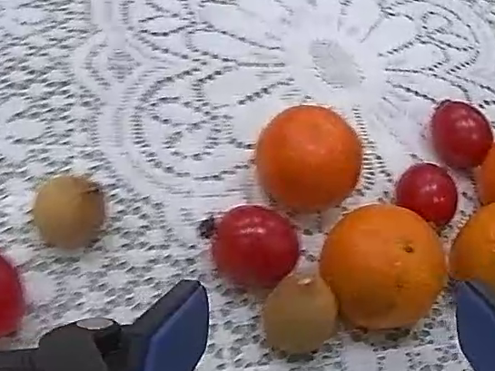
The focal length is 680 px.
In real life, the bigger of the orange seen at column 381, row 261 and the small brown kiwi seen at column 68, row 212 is the orange.
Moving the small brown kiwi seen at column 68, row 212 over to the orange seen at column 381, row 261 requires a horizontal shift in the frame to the right.
